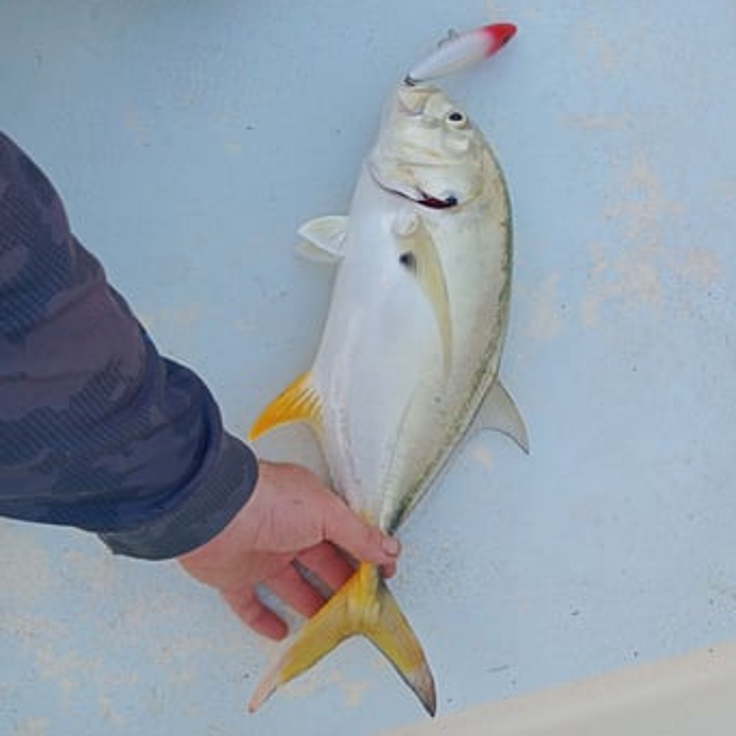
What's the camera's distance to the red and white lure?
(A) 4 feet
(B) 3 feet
(A)
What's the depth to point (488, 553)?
5 feet.
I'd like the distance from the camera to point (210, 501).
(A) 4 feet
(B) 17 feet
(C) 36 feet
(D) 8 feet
(A)
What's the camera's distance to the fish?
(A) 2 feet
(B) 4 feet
(B)
